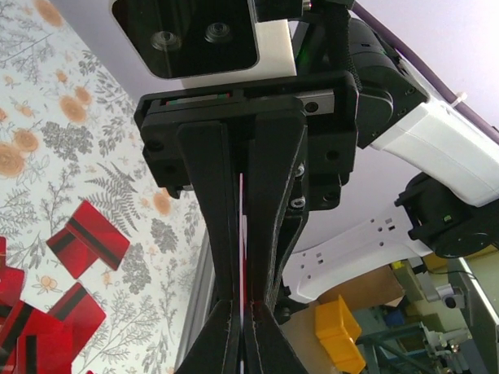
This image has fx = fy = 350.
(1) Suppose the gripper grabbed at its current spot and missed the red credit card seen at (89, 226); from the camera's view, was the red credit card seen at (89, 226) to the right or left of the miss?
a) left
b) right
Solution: a
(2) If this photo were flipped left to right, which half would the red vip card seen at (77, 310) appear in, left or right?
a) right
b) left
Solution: a
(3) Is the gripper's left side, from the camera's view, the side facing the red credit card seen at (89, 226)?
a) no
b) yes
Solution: b
